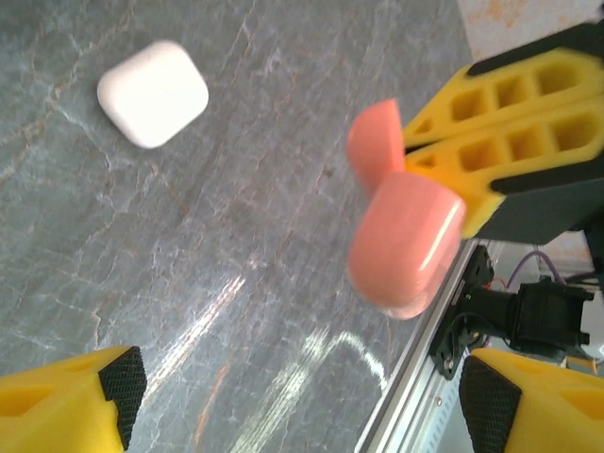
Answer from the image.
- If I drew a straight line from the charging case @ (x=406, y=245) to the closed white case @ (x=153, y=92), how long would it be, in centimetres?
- 17.5 centimeters.
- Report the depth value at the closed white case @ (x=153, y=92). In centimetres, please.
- 20.1 centimeters.
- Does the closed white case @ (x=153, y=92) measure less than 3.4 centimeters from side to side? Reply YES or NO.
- NO.
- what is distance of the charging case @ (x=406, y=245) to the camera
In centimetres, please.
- 8.2 centimeters.
